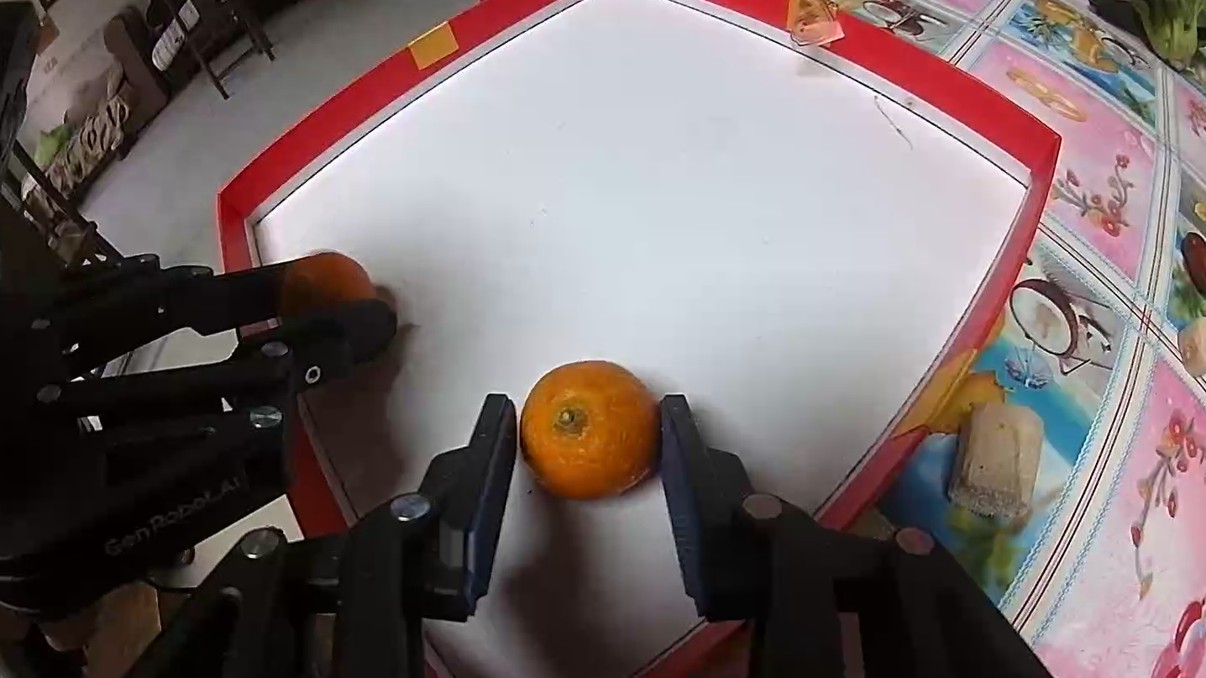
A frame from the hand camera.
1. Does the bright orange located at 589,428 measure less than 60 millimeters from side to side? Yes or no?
Yes
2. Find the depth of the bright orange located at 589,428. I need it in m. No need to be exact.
Approximately 0.10 meters.
